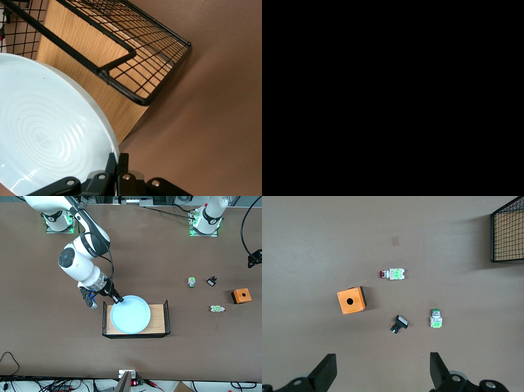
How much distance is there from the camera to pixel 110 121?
0.223m

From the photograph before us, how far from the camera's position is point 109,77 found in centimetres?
9.2

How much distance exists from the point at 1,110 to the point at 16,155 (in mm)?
60

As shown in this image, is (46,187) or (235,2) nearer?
(46,187)

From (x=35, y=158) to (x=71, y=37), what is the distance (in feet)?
0.485

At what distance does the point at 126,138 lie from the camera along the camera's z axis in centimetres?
44.7

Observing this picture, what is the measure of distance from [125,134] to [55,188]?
12.6 centimetres

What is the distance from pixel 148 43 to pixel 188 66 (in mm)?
165

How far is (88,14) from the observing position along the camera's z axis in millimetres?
156

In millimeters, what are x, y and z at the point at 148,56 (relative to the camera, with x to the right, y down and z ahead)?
(15, -36, 153)

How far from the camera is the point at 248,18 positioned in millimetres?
261

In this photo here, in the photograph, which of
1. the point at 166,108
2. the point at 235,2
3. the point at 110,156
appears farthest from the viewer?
the point at 166,108

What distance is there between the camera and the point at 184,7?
28.8 cm

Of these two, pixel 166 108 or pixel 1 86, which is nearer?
pixel 1 86

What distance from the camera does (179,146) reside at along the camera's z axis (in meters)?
0.395

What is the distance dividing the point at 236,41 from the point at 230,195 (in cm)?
33.3

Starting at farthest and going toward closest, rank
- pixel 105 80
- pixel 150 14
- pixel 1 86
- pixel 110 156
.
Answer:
pixel 150 14
pixel 1 86
pixel 110 156
pixel 105 80

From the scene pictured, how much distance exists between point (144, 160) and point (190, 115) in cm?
17.9

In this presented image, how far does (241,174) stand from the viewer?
1.190ft

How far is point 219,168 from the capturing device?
1.240 ft

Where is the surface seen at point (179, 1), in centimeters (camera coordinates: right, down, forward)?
(7.9, -15.7, 28.8)

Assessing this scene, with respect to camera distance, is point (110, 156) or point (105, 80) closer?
point (105, 80)

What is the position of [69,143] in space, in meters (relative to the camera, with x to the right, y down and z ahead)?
(-0.064, 0.048, 0.186)
